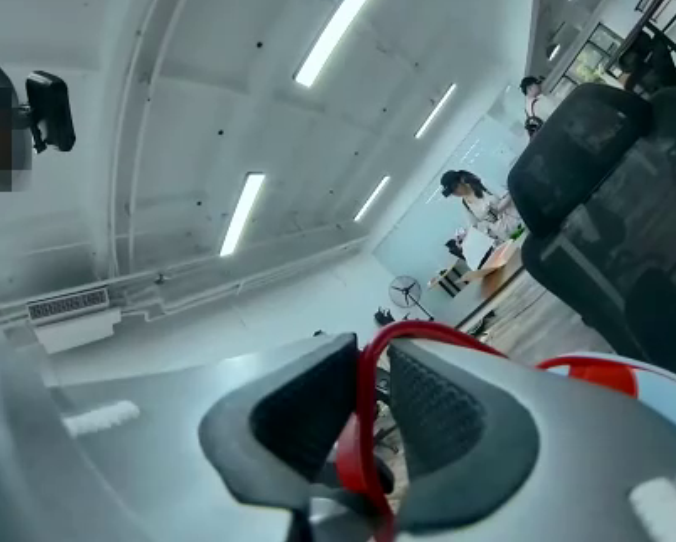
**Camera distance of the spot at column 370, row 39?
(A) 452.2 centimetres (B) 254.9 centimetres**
B

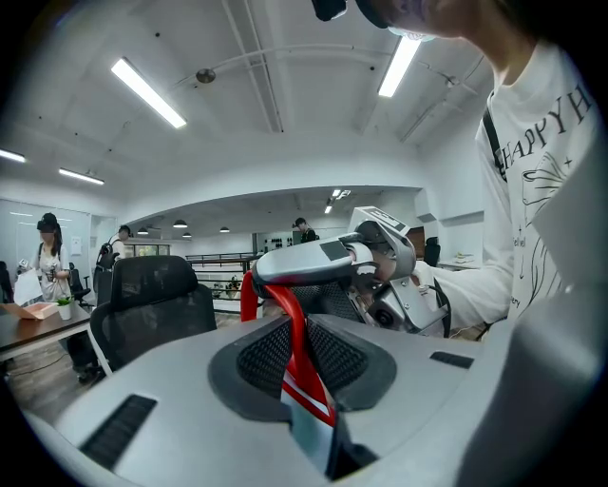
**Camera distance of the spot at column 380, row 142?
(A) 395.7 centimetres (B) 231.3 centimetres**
B

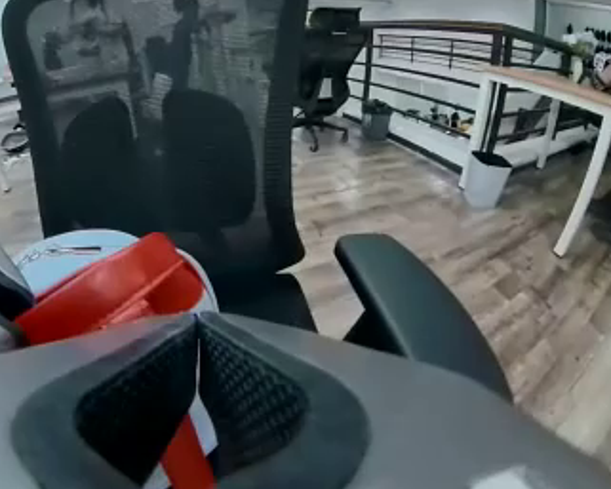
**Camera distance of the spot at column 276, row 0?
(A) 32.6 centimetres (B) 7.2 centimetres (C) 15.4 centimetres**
A

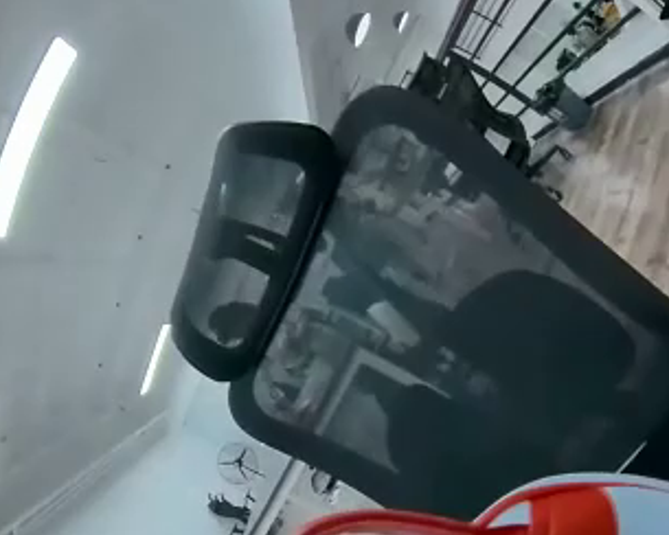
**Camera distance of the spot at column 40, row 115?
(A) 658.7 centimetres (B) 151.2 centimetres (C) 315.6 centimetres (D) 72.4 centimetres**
B

